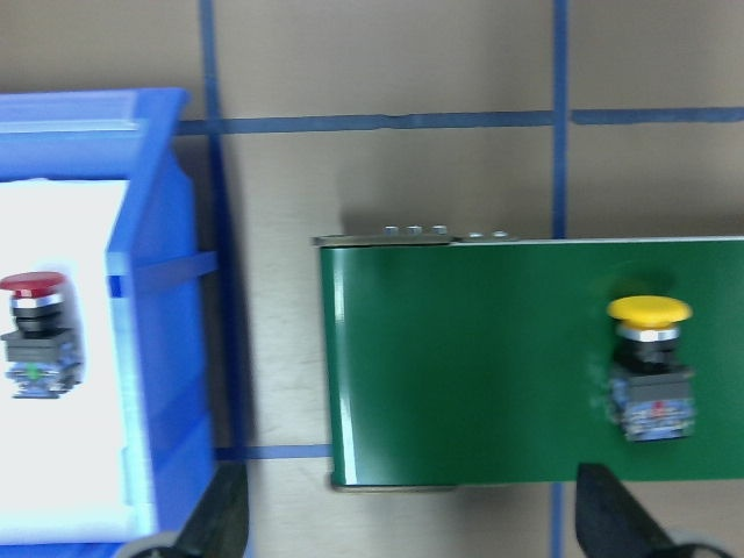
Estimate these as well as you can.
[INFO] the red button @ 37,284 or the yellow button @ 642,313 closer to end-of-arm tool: the yellow button
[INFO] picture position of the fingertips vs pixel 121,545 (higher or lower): higher
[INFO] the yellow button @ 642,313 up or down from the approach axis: up
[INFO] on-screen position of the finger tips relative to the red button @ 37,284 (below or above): below
